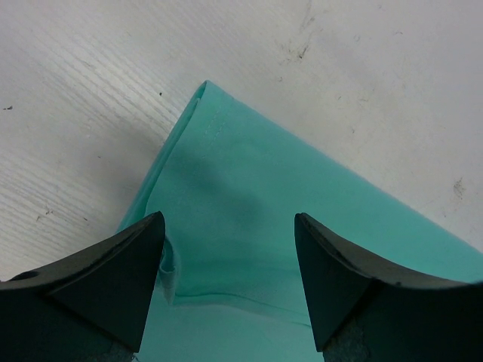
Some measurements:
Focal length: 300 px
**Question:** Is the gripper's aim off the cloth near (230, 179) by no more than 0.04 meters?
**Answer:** yes

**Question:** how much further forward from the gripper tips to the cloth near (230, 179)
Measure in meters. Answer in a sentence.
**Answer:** In the pointing direction, the distance still to close between the jaws and the cloth near (230, 179) is 0.040 meters.

